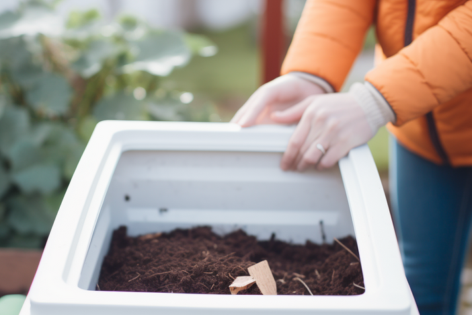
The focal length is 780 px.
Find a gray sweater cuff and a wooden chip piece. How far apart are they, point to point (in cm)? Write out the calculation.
Gray sweater cuff: pixel (372, 105), depth ≈ 102.1 cm
Wooden chip piece: pixel (263, 278), depth ≈ 92.4 cm
Offset in the image plane ≈ 26.6 cm
Depth offset = 102.1 - 92.4 = 9.7 cm
Straight-line distance = sqrt(offset in the image plane^2 + depth offset^2) = sqrt(26.6^2 + 9.7^2) = 28.3 cm
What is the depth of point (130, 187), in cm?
111.8
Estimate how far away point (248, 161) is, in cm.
110.3
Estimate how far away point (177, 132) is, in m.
1.088
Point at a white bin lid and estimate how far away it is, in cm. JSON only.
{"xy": [216, 309], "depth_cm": 77.2}
